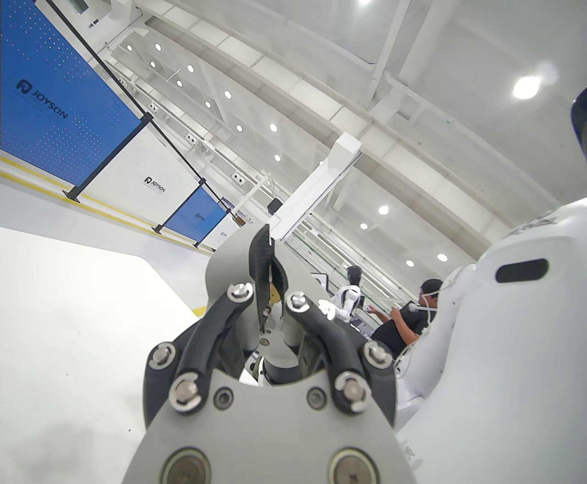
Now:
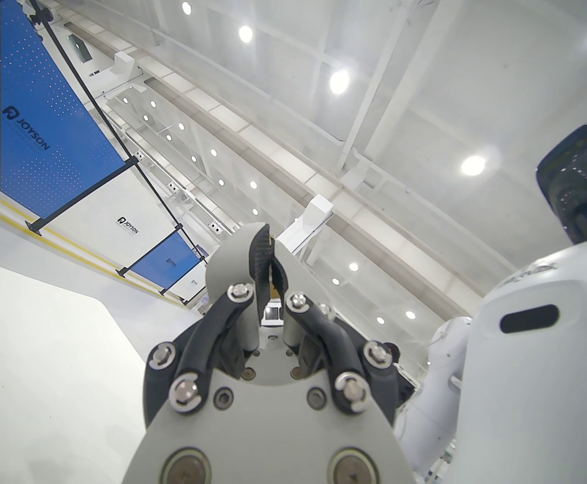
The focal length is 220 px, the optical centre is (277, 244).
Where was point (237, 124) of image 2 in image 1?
[249, 57]
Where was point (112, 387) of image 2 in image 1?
[161, 327]
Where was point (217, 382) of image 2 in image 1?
on the gripper
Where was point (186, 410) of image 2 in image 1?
on the gripper
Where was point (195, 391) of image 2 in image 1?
on the gripper
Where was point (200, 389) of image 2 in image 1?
on the gripper
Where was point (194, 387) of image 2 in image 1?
on the gripper
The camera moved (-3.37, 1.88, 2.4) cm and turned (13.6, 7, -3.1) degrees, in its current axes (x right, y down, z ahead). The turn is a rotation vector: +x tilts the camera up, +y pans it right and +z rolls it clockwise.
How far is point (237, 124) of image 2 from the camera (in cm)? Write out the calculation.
Same point in image 1: (249, 57)
Lens distortion: too large to triangulate
Estimated depth ≈ 559.1 cm
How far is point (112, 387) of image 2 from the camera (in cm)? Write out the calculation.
Same point in image 1: (161, 327)
Lens distortion: too large to triangulate
Estimated depth ≈ 38.9 cm
